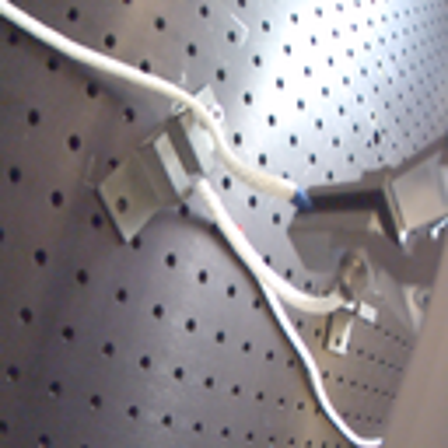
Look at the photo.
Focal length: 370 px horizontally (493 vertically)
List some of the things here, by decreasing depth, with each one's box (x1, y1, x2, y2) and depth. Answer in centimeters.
metal bracket: [326, 301, 378, 357]; 31.5 cm
white cable: [259, 284, 382, 448]; 27.7 cm
metal bracket: [98, 88, 224, 242]; 19.6 cm

